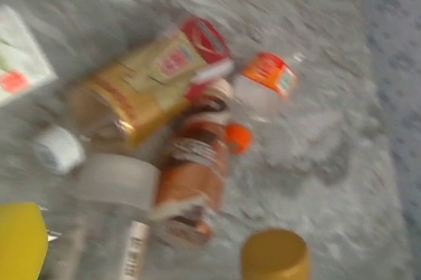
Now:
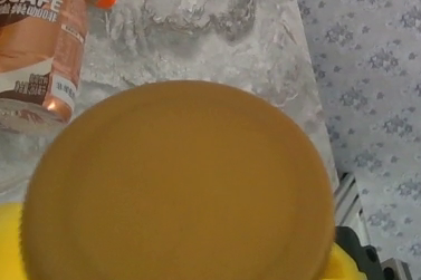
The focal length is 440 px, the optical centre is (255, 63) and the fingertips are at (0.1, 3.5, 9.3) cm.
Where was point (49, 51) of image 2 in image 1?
[204, 188]
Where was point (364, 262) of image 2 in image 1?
out of view
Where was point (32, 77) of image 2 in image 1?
[192, 207]
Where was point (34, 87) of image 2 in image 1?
[192, 214]
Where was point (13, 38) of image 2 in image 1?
[182, 176]
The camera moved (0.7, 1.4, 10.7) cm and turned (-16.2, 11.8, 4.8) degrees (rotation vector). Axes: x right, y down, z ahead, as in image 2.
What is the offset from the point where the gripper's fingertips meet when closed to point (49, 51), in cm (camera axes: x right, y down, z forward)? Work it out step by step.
In image 1: (204, 188)
Lens distortion: small
Corrected for the turn = (204, 188) rotated by (16.2, -11.8, -4.8) degrees = (118, 70)
Disparity in x = 118 - 49 = 69 px
Pixels from centre = 118 - 255 = -137 px
Depth = (focal length × move right - pixels from centre × move ahead) / disparity = (440 × 0.7 - (-137) × 10.7) / 69 = (308 - (-1465.9)) / 69 = 1773.9 / 69 = 25.7 cm
Right of the camera = (x - centre x) × depth / focal length = (49 - 255) × 25.7 / 440 = -12.0 cm
Down from the camera = (y - centre y) × depth / focal length = (51 - 63) × 25.7 / 440 = -0.7 cm
Offset = (right, down, depth) - fingertips = (-12.0, -0.7, 25.7) - (0.1, 3.5, 9.3) = (-12.1, -4.2, 16.4) cm
Between the fingers? no
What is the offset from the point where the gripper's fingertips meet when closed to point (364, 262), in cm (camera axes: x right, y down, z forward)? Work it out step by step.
In image 1: out of view, so can't triangulate
Depth by eye ≈ 17.3 cm
Right of the camera = (x - centre x) × depth / focal length = (364 - 255) × 17.3 / 440 = 4.3 cm
Down from the camera = (y - centre y) × depth / focal length = (262 - 63) × 17.3 / 440 = 7.8 cm
Offset = (right, down, depth) - fingertips = (4.3, 7.8, 17.3) - (0.1, 3.5, 9.3) = (4.2, 4.3, 8.0) cm
Between the fingers? no
